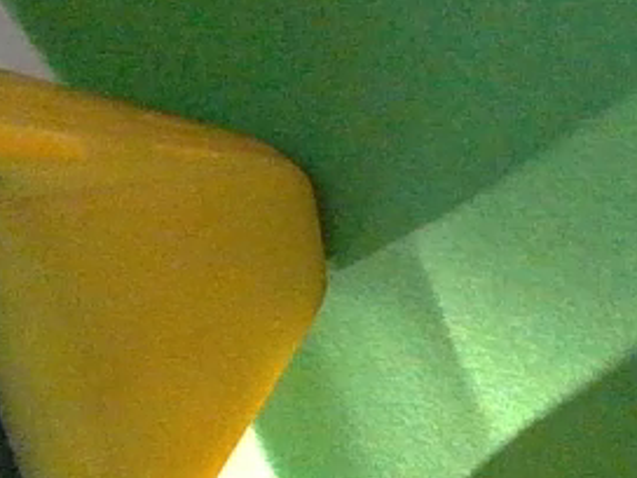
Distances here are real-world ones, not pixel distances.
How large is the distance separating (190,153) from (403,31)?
0.072 feet

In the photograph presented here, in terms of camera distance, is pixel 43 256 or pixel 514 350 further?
pixel 514 350

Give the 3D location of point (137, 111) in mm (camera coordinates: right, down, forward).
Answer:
(-19, -13, 98)

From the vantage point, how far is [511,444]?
0.083m

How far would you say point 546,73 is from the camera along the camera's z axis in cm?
7.5

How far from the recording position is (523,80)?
0.076 metres

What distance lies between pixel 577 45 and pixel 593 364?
26 mm

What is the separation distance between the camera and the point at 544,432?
0.264 ft

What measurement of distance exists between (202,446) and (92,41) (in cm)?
5.3

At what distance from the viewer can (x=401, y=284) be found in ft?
0.285

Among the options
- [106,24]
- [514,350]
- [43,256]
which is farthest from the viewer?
[106,24]

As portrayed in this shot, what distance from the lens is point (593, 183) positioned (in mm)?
74

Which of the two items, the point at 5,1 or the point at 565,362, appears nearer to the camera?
the point at 565,362

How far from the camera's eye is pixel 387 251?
87mm

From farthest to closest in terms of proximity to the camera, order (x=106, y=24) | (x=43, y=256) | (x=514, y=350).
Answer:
1. (x=106, y=24)
2. (x=514, y=350)
3. (x=43, y=256)

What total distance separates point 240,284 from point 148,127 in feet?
0.064

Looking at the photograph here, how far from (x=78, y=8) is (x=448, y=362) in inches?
2.32

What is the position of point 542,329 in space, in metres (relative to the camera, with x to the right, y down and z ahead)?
(0.019, 0.008, 0.079)

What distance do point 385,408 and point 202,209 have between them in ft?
0.098

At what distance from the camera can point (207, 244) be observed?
7.5cm

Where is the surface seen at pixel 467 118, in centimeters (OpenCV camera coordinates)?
(1.3, -1.0, 8.0)

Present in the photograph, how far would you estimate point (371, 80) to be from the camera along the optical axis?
8.5 cm

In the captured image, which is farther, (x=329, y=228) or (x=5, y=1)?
(x=5, y=1)
